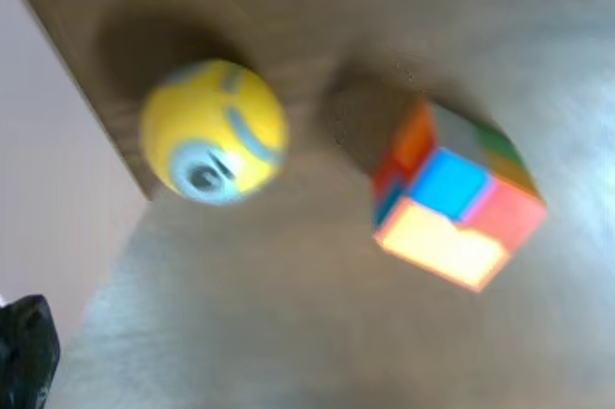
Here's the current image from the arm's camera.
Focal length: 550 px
Tell me the distance from the viewpoint to the color cube seen at column 459, row 203.
21.7 cm
Width of the yellow ball seen at column 213, row 123 please.
5.5 cm
Along the viewing direction, how far away is the yellow ball seen at column 213, row 123?
20.4 cm
how far between the yellow ball seen at column 213, row 123 and the color cube seen at column 459, row 203
9.9 cm
